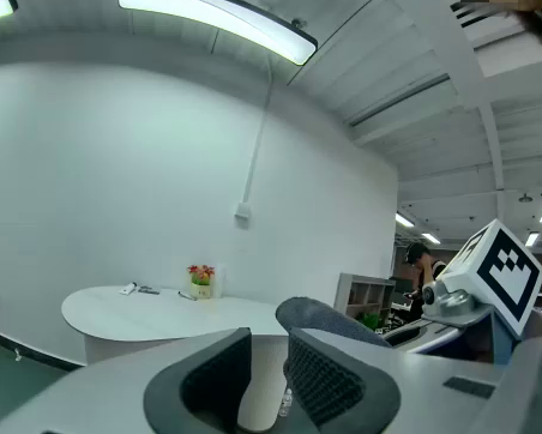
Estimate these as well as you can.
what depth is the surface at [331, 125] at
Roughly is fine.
That's 169 centimeters.
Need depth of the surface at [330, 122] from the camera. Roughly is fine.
Approximately 168 centimeters.
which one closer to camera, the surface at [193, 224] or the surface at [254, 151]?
The surface at [193, 224] is closer to the camera.
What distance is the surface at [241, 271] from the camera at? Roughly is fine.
119 centimeters, roughly.
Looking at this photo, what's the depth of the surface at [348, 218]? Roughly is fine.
I'd say 167 centimeters.
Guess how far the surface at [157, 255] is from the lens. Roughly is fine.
The surface at [157, 255] sits about 97 centimeters away.
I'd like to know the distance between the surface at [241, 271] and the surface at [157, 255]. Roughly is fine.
Somewhere around 55 centimeters.
